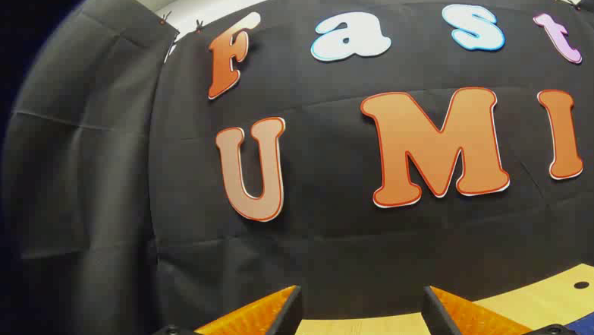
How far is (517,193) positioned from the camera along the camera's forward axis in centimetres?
28.3

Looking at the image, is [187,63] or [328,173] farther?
[187,63]

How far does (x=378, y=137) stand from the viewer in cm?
37.2

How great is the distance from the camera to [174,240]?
1.595 feet

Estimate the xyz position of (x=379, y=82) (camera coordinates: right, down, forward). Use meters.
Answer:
(0.135, -0.171, 0.383)

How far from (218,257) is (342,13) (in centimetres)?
63.1

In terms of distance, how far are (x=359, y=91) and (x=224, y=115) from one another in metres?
0.272

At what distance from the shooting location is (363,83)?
393 millimetres

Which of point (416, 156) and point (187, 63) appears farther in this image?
point (187, 63)

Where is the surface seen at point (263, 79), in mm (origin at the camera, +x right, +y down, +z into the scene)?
(-76, -200, 464)

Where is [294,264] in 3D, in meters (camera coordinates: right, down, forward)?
(-0.012, 0.196, 0.407)

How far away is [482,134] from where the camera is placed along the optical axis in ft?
1.020

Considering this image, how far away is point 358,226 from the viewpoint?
378 millimetres

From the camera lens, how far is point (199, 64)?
530mm

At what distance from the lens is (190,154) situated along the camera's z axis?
497 millimetres

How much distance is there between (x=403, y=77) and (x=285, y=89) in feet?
0.710

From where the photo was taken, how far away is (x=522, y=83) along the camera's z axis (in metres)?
0.286

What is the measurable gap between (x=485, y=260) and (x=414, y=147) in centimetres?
26.1

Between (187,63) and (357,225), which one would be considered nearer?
(357,225)

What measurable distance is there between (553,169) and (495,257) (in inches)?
8.61

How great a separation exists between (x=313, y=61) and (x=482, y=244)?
491mm
